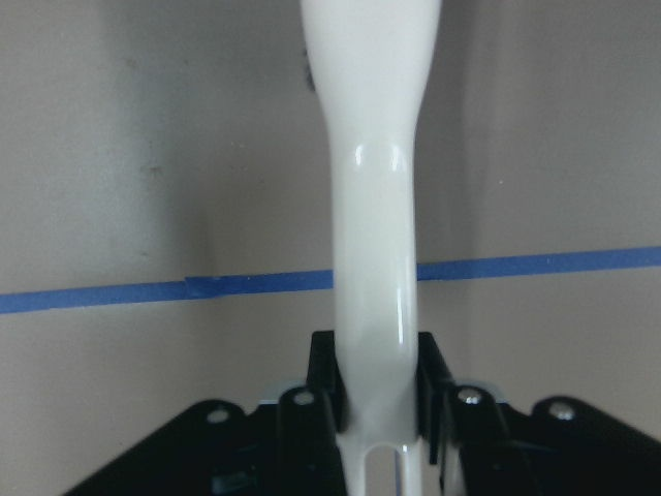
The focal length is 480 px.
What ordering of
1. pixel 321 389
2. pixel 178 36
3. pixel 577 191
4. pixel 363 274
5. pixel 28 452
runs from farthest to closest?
pixel 28 452 → pixel 577 191 → pixel 178 36 → pixel 363 274 → pixel 321 389

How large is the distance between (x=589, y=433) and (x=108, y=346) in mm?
221

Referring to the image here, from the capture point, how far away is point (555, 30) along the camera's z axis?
0.658 feet

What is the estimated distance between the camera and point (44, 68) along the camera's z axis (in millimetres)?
204

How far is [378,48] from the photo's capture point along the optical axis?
0.133 m

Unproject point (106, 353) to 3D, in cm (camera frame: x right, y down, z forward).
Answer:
(-11.7, 5.4, 24.4)

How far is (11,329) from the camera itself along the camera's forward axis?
0.240 metres

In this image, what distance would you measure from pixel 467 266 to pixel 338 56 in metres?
0.129

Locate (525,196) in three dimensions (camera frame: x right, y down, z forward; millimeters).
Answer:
(85, -23, 221)

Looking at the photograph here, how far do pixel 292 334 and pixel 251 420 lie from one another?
0.136 metres

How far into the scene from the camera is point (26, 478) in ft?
0.875

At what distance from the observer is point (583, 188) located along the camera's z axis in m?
0.220

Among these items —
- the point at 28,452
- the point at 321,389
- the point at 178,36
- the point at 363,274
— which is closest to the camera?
the point at 321,389

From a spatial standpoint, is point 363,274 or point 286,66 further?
point 286,66

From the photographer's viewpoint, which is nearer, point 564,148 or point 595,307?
point 564,148

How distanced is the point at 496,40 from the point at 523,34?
0.037 feet

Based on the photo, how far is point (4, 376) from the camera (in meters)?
0.248

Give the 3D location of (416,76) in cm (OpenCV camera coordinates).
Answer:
(2.2, -4.9, 13.9)

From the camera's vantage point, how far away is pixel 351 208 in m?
0.138

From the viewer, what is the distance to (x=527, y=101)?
209 millimetres

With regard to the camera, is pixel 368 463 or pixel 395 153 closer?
pixel 395 153

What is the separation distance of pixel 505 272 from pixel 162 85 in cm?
17.7

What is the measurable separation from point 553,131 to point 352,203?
4.86 inches
